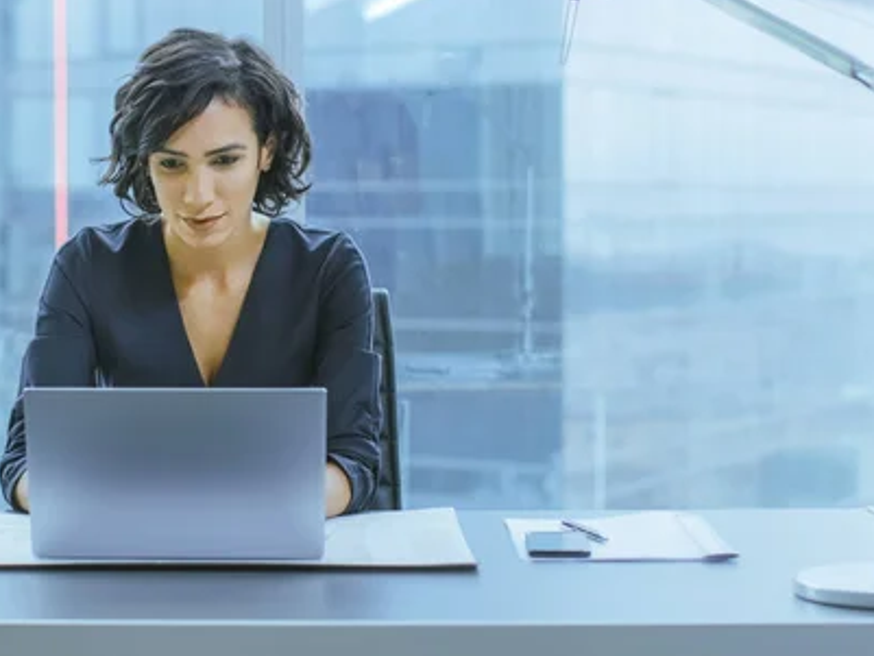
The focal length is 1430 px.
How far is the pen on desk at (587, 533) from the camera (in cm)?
163.1
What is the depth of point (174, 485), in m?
1.402
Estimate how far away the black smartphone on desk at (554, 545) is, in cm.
153.6
